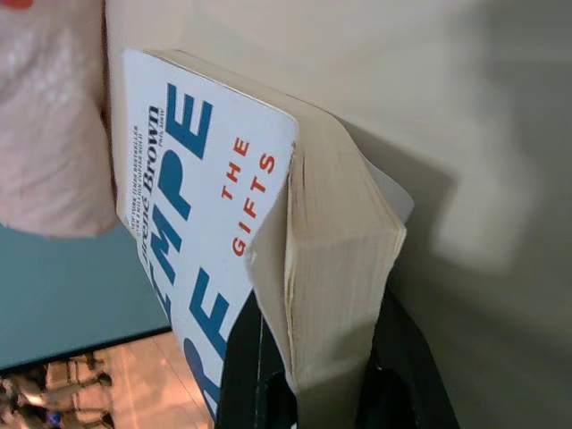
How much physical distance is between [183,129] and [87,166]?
340 millimetres

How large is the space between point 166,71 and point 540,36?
13.4 centimetres

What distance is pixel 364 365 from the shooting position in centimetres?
6.8

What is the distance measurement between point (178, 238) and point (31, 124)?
320 mm

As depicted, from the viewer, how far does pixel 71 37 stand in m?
0.369

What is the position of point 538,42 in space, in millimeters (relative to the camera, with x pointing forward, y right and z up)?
(81, 57, 37)

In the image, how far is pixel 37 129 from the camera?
0.373m

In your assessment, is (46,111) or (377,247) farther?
(46,111)

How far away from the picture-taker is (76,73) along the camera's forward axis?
1.249 feet

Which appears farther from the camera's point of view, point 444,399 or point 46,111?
point 46,111

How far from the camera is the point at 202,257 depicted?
0.138m

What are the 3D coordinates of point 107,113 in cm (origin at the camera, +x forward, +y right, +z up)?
(43.1, -21.3, 11.5)

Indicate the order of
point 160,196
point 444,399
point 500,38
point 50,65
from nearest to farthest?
point 444,399, point 500,38, point 160,196, point 50,65

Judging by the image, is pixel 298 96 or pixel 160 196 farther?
pixel 160 196

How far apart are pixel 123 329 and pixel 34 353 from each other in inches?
7.21

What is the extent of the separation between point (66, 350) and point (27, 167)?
2.056ft

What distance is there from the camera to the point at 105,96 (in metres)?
0.423

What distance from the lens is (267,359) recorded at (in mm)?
67

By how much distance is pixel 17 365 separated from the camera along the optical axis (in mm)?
785

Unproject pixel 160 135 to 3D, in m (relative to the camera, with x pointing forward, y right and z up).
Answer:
(0.164, -0.057, 0.033)

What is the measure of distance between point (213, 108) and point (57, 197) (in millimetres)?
377

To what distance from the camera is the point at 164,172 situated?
0.162m

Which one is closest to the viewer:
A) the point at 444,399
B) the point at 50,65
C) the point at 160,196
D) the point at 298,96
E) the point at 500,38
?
the point at 444,399
